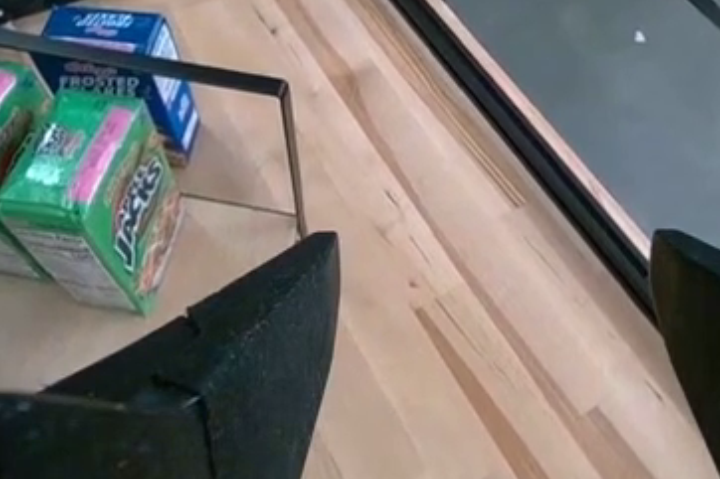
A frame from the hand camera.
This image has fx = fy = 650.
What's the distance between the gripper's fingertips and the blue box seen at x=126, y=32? approx. 14.8 in
